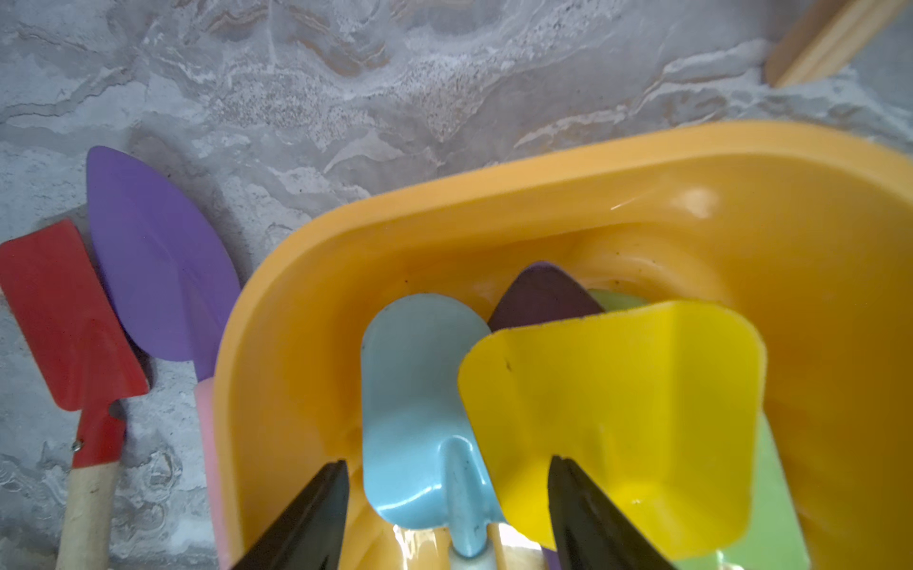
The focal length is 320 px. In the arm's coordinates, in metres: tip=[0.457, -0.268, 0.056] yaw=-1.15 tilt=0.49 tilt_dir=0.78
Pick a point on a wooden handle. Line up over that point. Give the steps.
Wooden handle: pixel (90, 495)
Going straight down, the gripper lands at: (466, 417)
Gap right in the image ≈ -0.184 m
Gap up in the image ≈ -0.042 m
Image right, in the arm's axes = (cos(yaw), sin(yaw)) = (cos(-1.15), sin(-1.15)) = (0.408, -0.913)
Image up, in the arm's axes = (-sin(yaw), cos(yaw)) = (0.913, 0.408)
Move = gap right * image right + gap up * image up = -0.184 * (0.408, -0.913) + (-0.042) * (0.913, 0.408) = (-0.113, 0.151) m
New position = tip + move = (0.457, -0.268) + (-0.113, 0.151) = (0.344, -0.117) m
Distance to move = sqrt((-0.113)^2 + 0.151^2) = 0.189 m
Lined up before moving (within 0.02 m)? 0.189 >= 0.02, so no
